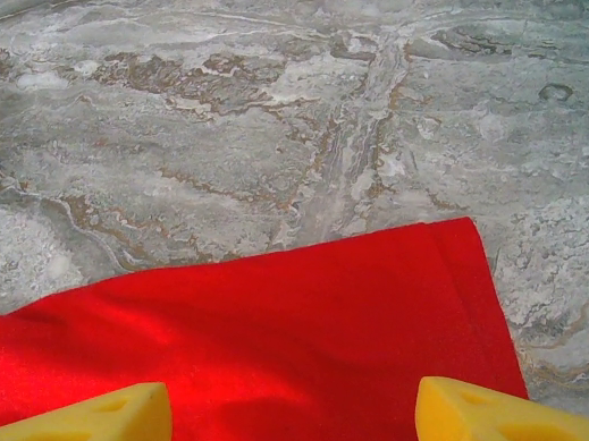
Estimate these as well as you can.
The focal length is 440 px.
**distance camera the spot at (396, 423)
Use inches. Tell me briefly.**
Its depth is about 6.0 inches.

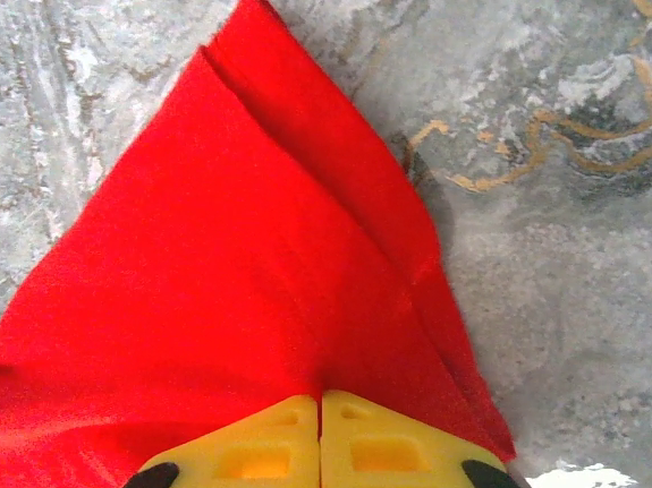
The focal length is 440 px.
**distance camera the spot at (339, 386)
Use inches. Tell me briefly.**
Its depth is about 4.2 inches.

